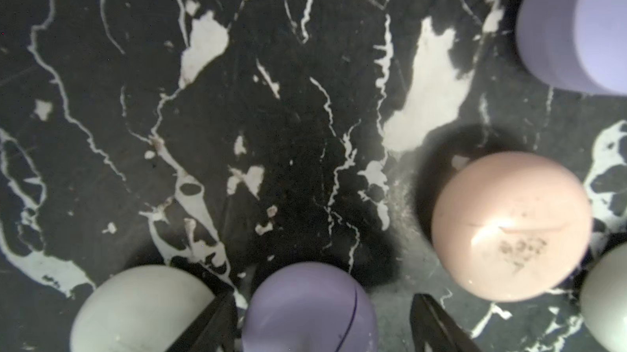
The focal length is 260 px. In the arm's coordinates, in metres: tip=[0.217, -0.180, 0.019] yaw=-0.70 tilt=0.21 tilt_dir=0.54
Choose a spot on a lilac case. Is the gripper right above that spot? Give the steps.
Lilac case: pixel (310, 331)
Where the gripper would land: (326, 309)
Offset right in the picture ≈ -0.006 m
Offset up in the picture ≈ -0.002 m
Picture right, in the arm's axes = (cos(yaw), sin(yaw)) = (cos(-0.70), sin(-0.70)) = (0.765, -0.644)
Picture up, in the arm's axes = (-sin(yaw), cos(yaw)) = (0.644, 0.765)
Move = offset right × picture right + offset up × picture up = -0.006 × (0.765, -0.644) + (-0.002) × (0.644, 0.765) = (-0.006, 0.002) m
New position = tip + move = (0.217, -0.180) + (-0.006, 0.002) = (0.211, -0.178) m
Length of the move = √((-0.006)² + 0.002²) = 0.006 m
Lined up (within 0.02 m)? 0.006 < 0.02, so yes
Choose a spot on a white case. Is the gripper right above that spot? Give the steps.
White case: pixel (137, 325)
Where the gripper would land: (326, 309)
Offset right in the picture ≈ -0.062 m
Offset up in the picture ≈ 0.002 m
Picture right, in the arm's axes = (cos(yaw), sin(yaw)) = (cos(-0.70), sin(-0.70)) = (0.765, -0.644)
Picture up, in the arm's axes = (-sin(yaw), cos(yaw)) = (0.644, 0.765)
Move = offset right × picture right + offset up × picture up = -0.062 × (0.765, -0.644) + 0.002 × (0.644, 0.765) = (-0.046, 0.041) m
New position = tip + move = (0.217, -0.180) + (-0.046, 0.041) = (0.171, -0.139) m
Length of the move = √((-0.046)² + 0.041²) = 0.062 m
Lined up (within 0.02 m)? 0.062 ≥ 0.02, so no
